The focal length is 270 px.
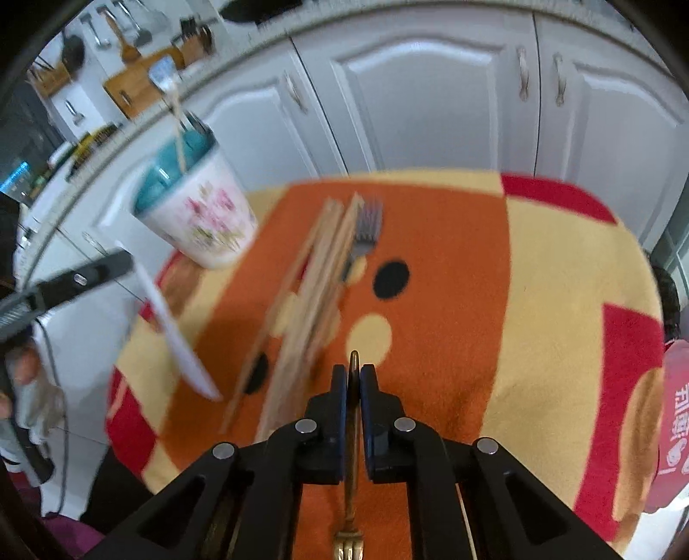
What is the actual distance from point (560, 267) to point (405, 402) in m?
0.158

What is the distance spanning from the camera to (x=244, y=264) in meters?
0.268

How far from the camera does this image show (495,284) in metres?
0.171

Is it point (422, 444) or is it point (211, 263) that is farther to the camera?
point (211, 263)

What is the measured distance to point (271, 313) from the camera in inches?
8.71

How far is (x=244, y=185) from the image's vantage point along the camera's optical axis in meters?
0.759

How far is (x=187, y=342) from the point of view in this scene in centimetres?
24.1

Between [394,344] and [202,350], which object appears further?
[202,350]

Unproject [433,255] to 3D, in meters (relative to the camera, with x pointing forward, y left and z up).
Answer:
(0.199, -0.068, 0.040)

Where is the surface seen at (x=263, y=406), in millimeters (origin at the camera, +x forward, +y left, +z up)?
(179, 62, -74)

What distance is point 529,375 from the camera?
0.133m

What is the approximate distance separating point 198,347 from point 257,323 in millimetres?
74

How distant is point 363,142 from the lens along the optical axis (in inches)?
20.30

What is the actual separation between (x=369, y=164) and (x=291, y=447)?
630 millimetres

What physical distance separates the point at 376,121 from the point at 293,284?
1.450ft

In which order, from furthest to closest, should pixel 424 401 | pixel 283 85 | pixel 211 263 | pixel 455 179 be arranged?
pixel 283 85
pixel 211 263
pixel 455 179
pixel 424 401

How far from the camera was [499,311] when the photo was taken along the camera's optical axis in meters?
0.160

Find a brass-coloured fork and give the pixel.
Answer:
[350, 496]
